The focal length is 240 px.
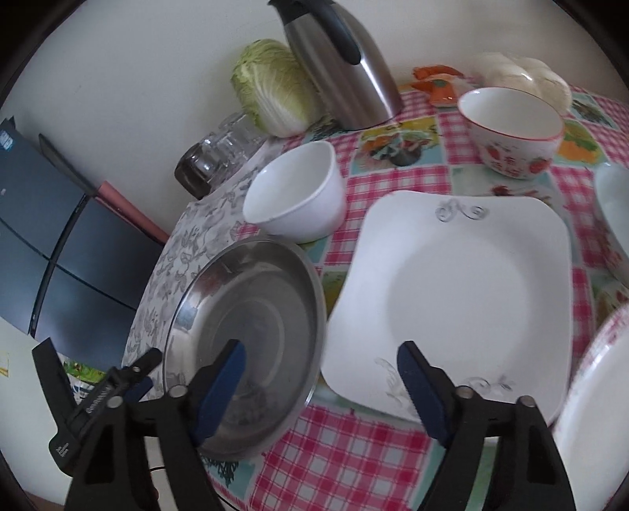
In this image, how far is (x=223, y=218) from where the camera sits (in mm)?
402

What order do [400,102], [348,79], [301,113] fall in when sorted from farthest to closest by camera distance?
[301,113], [400,102], [348,79]

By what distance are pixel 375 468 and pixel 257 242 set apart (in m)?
0.237

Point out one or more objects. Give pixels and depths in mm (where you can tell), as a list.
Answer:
- steel plate [251, 314]: 252 mm
- square white plate [464, 291]: 148 mm
- white bowl [298, 193]: 292 mm
- strawberry-patterned bowl [515, 130]

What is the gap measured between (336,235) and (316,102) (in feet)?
0.978

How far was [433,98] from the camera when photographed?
9.46 inches

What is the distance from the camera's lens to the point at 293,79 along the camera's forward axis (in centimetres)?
30.5

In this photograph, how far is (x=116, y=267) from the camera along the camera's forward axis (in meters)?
0.962

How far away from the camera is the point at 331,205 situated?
21.6 cm

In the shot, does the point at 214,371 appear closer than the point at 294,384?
Yes

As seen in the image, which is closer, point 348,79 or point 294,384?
point 294,384

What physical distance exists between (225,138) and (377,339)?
47.1cm

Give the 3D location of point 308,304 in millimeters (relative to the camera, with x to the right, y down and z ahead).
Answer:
(-9, 24, 213)

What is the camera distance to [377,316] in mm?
173

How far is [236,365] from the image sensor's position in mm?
97

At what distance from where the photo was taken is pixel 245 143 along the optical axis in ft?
1.448

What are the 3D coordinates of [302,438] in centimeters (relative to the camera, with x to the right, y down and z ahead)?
(-1.3, 12.7, 16.0)

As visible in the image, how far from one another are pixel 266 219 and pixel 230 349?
14.1 cm
